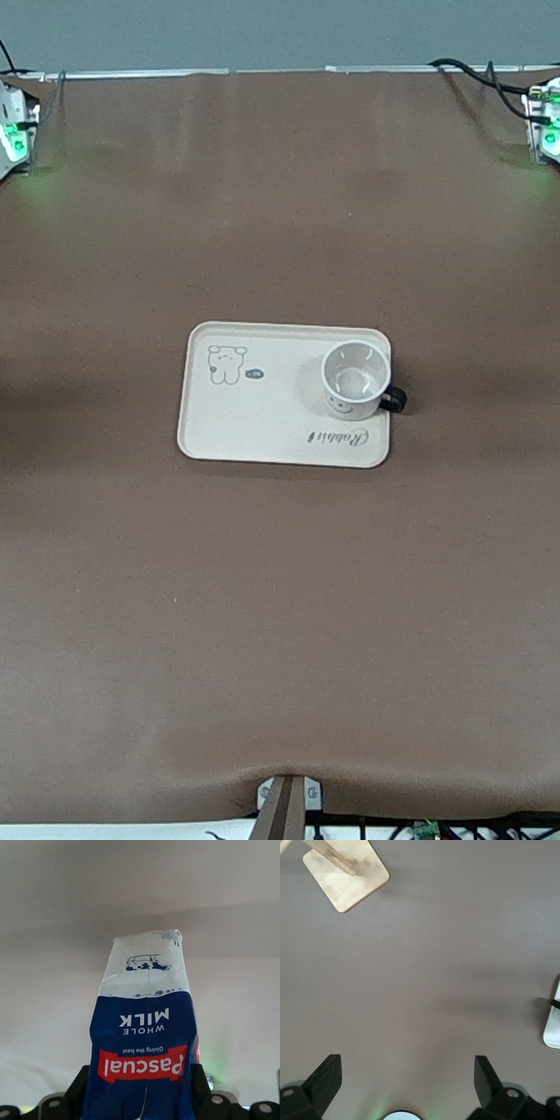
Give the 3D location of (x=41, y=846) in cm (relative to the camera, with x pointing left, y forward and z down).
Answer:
(10.7, 28.4, -14.5)

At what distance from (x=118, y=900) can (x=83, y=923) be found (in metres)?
0.061

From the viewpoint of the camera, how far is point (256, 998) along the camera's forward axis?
40.5 centimetres

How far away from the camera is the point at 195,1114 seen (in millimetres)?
123

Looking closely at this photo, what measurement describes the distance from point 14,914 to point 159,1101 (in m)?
0.322

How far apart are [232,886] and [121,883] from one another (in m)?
0.129

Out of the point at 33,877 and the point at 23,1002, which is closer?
the point at 33,877

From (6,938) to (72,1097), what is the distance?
32.4 centimetres

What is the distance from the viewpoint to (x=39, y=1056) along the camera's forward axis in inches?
24.21

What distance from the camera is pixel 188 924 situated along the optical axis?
32.7 centimetres

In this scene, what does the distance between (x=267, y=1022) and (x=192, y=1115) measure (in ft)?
1.267

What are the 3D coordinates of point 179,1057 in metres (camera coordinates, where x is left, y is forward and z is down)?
(-0.021, 0.136, 0.042)

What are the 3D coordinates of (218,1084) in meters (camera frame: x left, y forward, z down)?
(-0.198, 0.627, 0.265)

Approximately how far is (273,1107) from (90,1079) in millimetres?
87

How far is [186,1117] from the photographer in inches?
4.63

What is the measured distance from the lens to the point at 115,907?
324mm

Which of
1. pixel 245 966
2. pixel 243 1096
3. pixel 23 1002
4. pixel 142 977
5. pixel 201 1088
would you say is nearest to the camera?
pixel 201 1088

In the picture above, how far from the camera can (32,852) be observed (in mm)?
290

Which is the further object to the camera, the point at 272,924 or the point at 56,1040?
the point at 56,1040

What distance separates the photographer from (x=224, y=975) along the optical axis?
1.244ft

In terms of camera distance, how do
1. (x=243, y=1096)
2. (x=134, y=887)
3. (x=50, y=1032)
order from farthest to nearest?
(x=243, y=1096) > (x=50, y=1032) > (x=134, y=887)

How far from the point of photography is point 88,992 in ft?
1.443

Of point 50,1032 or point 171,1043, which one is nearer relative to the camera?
point 171,1043
